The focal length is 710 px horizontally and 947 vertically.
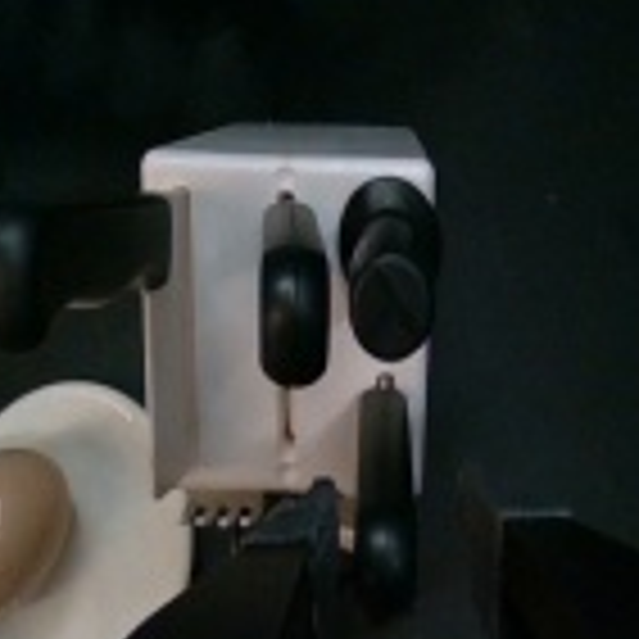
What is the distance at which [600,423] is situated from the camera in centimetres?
28.5

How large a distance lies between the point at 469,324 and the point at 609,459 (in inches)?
2.81

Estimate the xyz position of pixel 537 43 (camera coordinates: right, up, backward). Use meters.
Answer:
(0.101, 0.095, -0.333)

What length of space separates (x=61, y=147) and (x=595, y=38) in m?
0.246

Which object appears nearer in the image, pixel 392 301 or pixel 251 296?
pixel 392 301

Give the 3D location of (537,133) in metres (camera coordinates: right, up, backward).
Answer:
(0.098, 0.062, -0.321)

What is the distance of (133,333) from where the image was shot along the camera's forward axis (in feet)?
1.009

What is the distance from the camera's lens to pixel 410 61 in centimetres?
33.4

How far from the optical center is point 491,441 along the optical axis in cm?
28.6

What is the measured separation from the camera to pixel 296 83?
33.4 cm

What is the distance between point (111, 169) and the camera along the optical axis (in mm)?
328

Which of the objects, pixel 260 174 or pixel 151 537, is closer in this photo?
pixel 260 174

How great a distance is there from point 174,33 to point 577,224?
0.194 metres

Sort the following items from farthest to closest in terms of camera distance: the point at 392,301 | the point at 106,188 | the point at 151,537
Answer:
the point at 106,188, the point at 151,537, the point at 392,301

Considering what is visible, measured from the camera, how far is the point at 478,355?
29.6 centimetres

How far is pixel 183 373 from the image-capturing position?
0.181 meters

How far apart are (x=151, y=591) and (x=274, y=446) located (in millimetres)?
112

